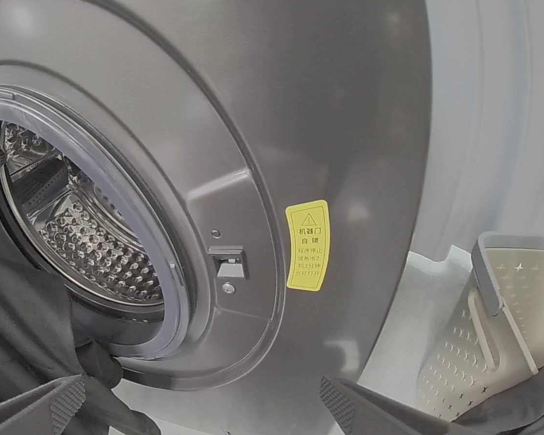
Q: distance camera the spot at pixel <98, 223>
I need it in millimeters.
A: I'd say 489 mm.
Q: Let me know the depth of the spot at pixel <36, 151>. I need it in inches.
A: Looks like 14.3 in.
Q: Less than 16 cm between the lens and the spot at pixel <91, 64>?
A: Yes.
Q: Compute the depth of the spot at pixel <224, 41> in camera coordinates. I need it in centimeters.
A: Its depth is about 8.5 cm.
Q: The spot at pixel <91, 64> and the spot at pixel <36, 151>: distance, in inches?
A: It's about 18.7 in.
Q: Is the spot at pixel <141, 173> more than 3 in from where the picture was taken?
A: Yes.
